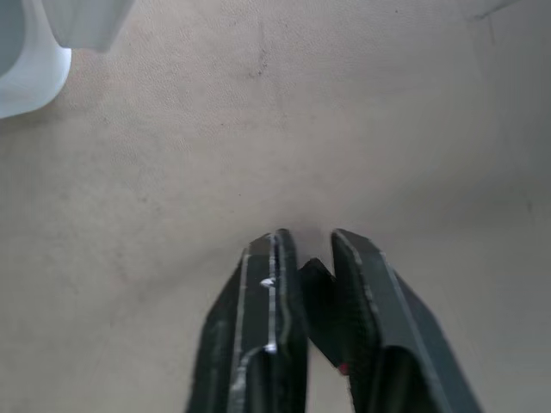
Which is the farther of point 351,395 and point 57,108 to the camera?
point 57,108

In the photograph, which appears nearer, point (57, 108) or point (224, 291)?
point (224, 291)

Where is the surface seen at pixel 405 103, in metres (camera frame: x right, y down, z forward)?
(0.045, -0.035, 0.115)

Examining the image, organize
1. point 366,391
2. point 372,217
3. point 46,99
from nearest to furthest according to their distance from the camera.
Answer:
point 366,391, point 46,99, point 372,217

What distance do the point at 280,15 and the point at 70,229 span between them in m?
0.09

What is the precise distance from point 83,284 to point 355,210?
0.09 metres

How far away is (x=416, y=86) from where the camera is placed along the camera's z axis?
11.5cm

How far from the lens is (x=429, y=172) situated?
4.56 inches

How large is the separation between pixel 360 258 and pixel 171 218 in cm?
5.6

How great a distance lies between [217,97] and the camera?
104mm

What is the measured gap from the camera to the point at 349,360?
7.2 centimetres

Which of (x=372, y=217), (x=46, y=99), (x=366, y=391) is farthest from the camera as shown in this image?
(x=372, y=217)

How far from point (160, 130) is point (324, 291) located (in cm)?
6.6

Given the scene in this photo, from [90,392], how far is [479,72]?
165 mm

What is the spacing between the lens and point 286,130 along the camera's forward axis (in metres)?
0.11

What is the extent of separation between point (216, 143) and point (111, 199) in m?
0.04

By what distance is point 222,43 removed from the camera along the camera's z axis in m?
0.10

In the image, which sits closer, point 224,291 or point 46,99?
point 224,291

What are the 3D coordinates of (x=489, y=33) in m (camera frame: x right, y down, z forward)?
(0.077, -0.062, 0.120)

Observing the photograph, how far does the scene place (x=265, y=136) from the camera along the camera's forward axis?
10.7 cm

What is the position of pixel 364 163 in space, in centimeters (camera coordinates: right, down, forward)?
(3.0, -1.5, 11.2)

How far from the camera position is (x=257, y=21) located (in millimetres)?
105

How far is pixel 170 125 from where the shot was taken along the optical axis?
0.10m
